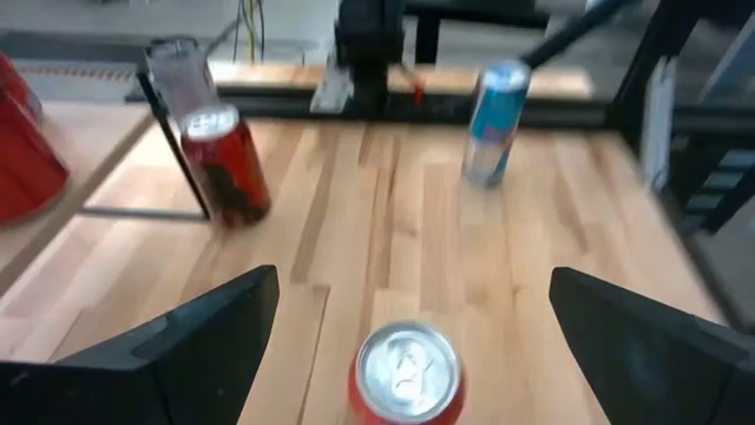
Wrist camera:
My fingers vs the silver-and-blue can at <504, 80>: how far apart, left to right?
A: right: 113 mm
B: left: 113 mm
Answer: A
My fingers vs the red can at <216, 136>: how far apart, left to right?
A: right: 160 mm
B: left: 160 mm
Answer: B
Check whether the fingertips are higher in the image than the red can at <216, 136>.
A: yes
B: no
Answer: B
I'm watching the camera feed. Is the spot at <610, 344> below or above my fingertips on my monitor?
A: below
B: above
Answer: A
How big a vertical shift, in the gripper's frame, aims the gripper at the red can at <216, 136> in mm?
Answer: Up: 5 mm.
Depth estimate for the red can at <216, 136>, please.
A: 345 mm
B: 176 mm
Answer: A
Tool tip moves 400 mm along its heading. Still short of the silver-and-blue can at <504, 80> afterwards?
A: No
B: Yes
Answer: A
